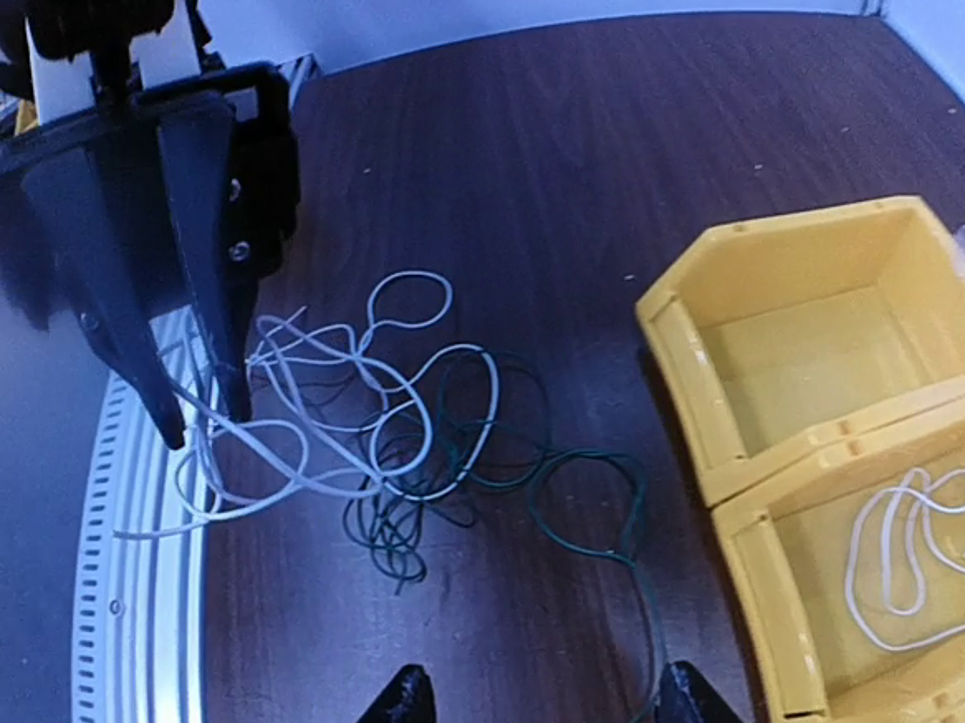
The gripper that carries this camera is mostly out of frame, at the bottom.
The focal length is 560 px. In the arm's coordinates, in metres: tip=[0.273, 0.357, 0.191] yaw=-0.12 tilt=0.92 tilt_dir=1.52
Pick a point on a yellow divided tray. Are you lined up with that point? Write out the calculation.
Yellow divided tray: at (803, 331)
Going straight down, the gripper lands at: (583, 680)
Offset right in the picture ≈ 0.145 m
Offset up in the picture ≈ 0.187 m
Picture right, in the arm's axes = (cos(yaw), sin(yaw)) = (cos(-0.12), sin(-0.12)) = (0.993, -0.120)
Picture up, in the arm's axes = (-sin(yaw), cos(yaw)) = (0.120, 0.993)
Move = offset right * picture right + offset up * picture up = 0.145 * (0.993, -0.120) + 0.187 * (0.120, 0.993) = (0.166, 0.168) m
New position = tip + move = (0.273, 0.357) + (0.166, 0.168) = (0.439, 0.525) m
Distance to move = sqrt(0.166^2 + 0.168^2) = 0.236 m
Lined up (within 0.02 m)? 0.236 >= 0.02, so no
